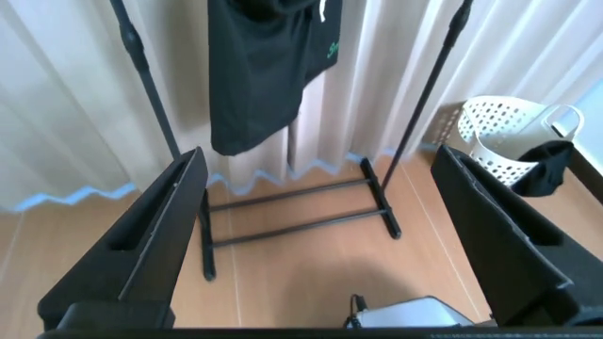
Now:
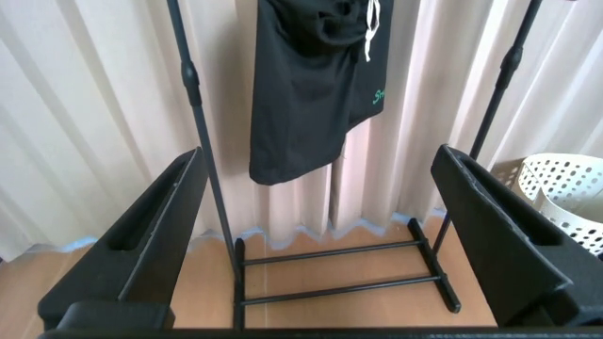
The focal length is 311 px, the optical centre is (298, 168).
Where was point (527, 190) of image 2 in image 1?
[464, 129]
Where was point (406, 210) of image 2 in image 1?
[359, 150]
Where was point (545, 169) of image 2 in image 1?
[482, 110]
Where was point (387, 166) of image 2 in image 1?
[342, 113]
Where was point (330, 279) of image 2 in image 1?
[290, 218]
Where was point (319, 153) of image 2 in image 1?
[277, 118]
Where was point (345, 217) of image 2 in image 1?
[302, 160]
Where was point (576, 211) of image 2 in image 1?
[499, 148]
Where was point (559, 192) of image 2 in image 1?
[490, 130]
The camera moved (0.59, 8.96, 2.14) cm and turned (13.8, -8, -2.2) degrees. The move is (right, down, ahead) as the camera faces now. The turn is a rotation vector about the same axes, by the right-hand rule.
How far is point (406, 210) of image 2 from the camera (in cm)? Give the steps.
In image 1: (359, 150)
Lens distortion: small
Corrected for the turn = (359, 150) rotated by (-13.8, 8, 2.2) degrees = (407, 230)
Parallax in y = 230 - 210 = 20 px
Pixels from centre = 230 - 168 = 62 px
Depth = (focal length * move down - pixels from centre * move ahead) / parallax = (311 * 8.96 - 62 * 2.14) / 20 = (2786.56 - 132.68) / 20 = 2653.88 / 20 = 132.7 cm
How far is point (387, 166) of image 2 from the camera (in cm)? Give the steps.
In image 1: (342, 113)
Lens distortion: small
Corrected for the turn = (342, 113) rotated by (-13.8, 8, 2.2) degrees = (387, 191)
Parallax in y = 191 - 166 = 25 px
Pixels from centre = 191 - 168 = 23 px
Depth = (focal length * move down - pixels from centre * move ahead) / parallax = (311 * 8.96 - 23 * 2.14) / 25 = (2786.56 - 49.22) / 25 = 2737.34 / 25 = 109.5 cm
